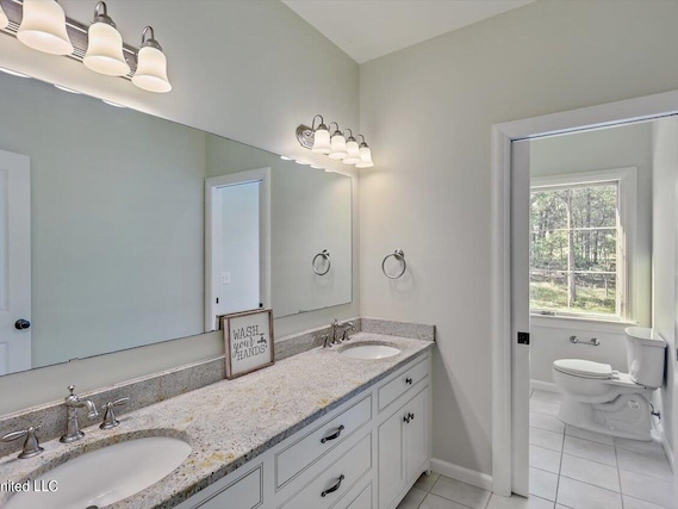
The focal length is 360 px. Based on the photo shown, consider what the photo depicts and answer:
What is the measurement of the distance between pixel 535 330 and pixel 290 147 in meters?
2.85

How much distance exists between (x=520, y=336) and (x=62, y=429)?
205cm

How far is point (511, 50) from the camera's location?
1971 millimetres

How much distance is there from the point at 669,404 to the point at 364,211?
2.32 m

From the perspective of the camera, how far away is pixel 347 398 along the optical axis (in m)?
1.41

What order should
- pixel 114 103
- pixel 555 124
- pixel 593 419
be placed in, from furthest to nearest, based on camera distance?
pixel 593 419
pixel 555 124
pixel 114 103

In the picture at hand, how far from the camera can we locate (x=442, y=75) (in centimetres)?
219

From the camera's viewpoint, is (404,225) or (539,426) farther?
(539,426)

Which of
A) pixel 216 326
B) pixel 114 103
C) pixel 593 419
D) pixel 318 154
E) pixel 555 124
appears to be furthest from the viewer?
pixel 593 419

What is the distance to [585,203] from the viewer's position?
3.26 meters

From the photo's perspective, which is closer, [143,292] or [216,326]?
[143,292]

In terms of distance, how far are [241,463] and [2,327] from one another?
2.50ft

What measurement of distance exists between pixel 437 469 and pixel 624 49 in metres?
2.45

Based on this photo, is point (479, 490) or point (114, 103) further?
point (479, 490)

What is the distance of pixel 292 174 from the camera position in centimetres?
201

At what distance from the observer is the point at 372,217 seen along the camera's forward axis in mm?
2471

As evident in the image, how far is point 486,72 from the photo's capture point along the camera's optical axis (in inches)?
80.7

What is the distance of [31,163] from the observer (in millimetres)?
1040

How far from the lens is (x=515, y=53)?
1960 mm

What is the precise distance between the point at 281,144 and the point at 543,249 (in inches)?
110

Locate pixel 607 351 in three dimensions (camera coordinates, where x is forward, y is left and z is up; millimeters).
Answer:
(3081, -2286, -824)

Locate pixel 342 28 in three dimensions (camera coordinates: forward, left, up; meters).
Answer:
(2.12, -0.02, 1.34)

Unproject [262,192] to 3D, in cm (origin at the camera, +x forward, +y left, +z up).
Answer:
(182, 39, 32)
